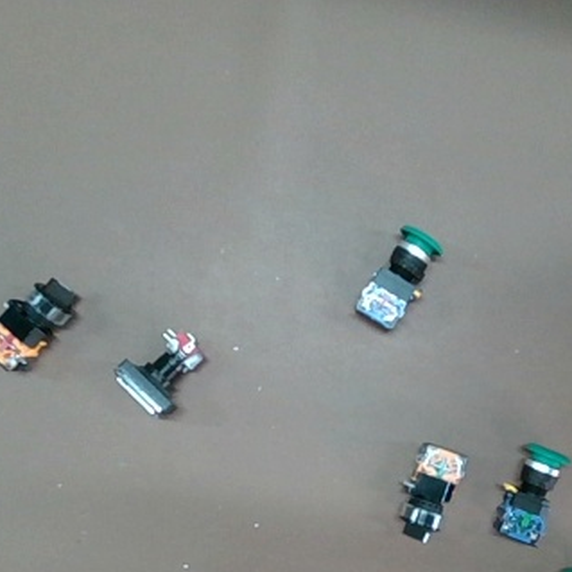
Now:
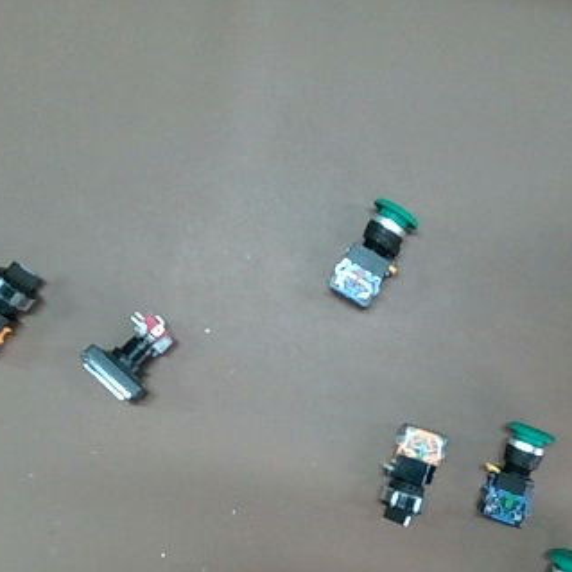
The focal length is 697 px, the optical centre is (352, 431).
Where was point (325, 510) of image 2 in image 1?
[346, 525]
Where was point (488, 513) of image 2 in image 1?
[505, 532]
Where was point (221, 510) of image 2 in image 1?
[244, 523]
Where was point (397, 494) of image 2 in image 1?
[416, 511]
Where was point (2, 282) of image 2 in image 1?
[41, 297]
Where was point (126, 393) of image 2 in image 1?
[156, 407]
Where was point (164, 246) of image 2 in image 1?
[196, 266]
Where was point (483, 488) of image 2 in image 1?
[500, 507]
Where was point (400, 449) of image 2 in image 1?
[421, 467]
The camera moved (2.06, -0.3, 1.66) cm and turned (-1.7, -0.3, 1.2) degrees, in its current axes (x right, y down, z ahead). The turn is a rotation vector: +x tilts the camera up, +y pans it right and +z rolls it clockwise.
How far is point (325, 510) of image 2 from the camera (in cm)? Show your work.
Same point in image 1: (346, 525)
Lens distortion: small
With the camera's turn undone = (346, 525) rotated by (1.7, 0.3, -1.2) degrees = (351, 504)
Shift in x = 351 - 325 = 26 px
Pixels from centre = 351 - 352 = -1 px
Depth = (focal length × move right - pixels from centre × move ahead) / shift = (697 × 2.06 - (-1) × 1.66) / 26 = (1435.82 - (-1.66)) / 26 = 1437.48 / 26 = 55.3 cm
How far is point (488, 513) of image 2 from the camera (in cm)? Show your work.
Same point in image 1: (505, 532)
Lens distortion: small
With the camera's turn undone = (505, 532) rotated by (1.7, 0.3, -1.2) degrees = (510, 508)
Shift in x = 510 - 488 = 22 px
Pixels from centre = 510 - 352 = 158 px
Depth = (focal length × move right - pixels from centre × move ahead) / shift = (697 × 2.06 - 158 × 1.66) / 22 = (1435.82 - 262.28) / 22 = 1173.54 / 22 = 53.3 cm
